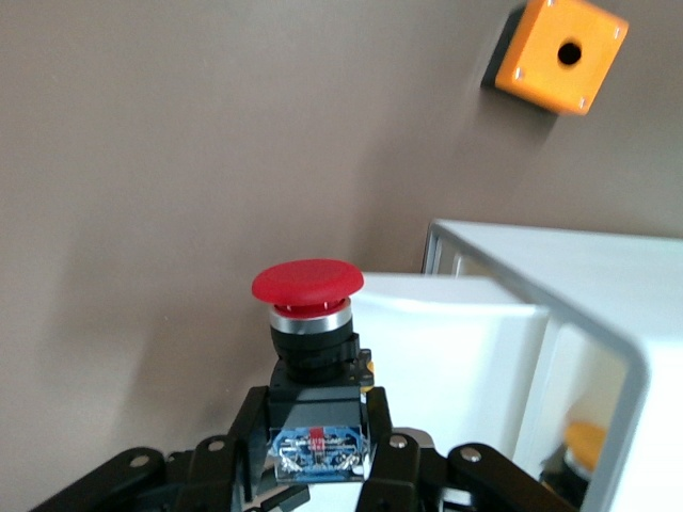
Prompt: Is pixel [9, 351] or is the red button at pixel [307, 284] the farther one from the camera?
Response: pixel [9, 351]

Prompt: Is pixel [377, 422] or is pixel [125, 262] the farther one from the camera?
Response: pixel [125, 262]

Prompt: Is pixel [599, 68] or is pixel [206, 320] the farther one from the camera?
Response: pixel [206, 320]

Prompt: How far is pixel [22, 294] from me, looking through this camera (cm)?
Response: 41.5

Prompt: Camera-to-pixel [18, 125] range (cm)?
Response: 36.6

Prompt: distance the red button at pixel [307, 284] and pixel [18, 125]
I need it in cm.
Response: 38.1

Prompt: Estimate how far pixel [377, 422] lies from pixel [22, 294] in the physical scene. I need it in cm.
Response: 44.1

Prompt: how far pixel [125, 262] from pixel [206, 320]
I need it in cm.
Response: 10.0

